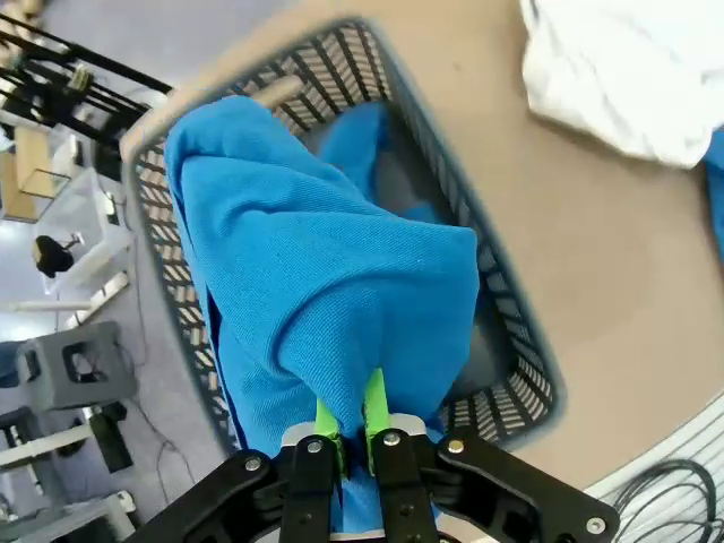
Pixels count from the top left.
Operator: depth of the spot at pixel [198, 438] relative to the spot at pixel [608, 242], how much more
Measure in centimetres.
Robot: 109.8 cm
